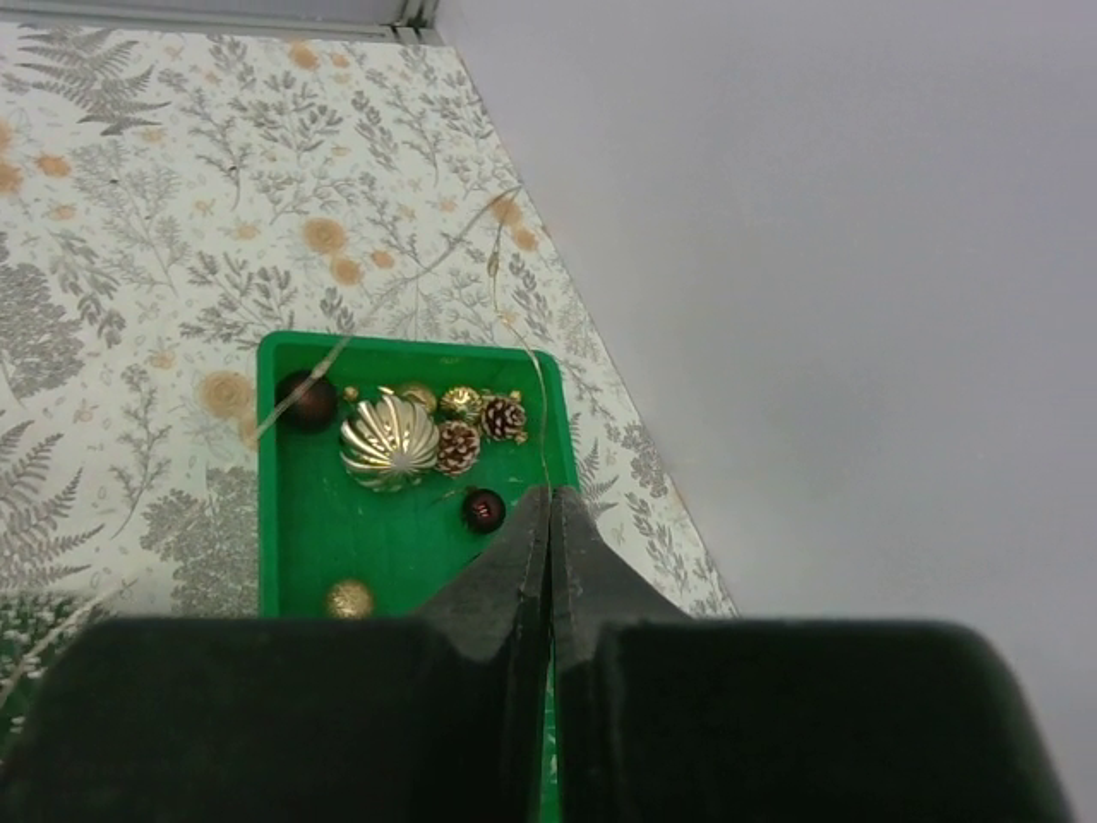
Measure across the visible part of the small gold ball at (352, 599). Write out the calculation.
Physical size ≈ 3.1 cm
Edges: (326, 599), (372, 599)
Apparent size = 372 − 326 = 46 px
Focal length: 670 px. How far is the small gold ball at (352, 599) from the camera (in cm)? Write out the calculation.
Distance = focal length × physical size ÷ apparent size = 670 × 3.1 ÷ 46 = 45.2 cm
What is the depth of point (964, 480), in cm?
44.5
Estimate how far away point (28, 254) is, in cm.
49.8
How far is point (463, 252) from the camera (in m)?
0.68
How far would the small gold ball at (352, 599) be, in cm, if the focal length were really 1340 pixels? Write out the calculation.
Distance = focal length × physical size ÷ apparent size = 1340 × 3.1 ÷ 46 = 90.3 cm
